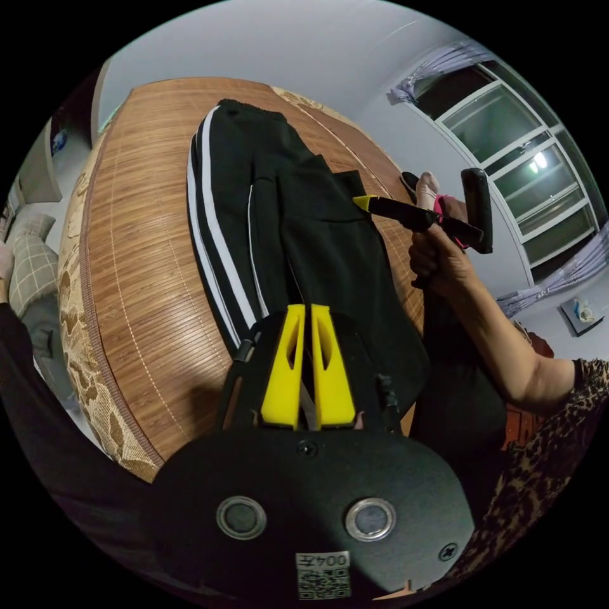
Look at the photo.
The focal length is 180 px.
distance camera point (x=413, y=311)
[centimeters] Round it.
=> Approximately 39 cm.
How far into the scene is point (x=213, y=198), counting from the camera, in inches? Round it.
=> About 7 in.
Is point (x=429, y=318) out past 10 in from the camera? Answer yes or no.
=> Yes.
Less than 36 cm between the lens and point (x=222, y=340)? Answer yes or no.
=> Yes.
